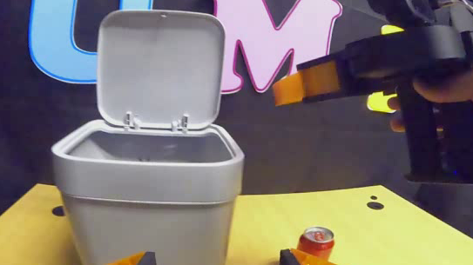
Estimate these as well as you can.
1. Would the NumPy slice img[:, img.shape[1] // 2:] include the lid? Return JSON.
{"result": "no"}
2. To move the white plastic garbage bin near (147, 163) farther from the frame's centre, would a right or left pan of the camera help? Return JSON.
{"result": "right"}
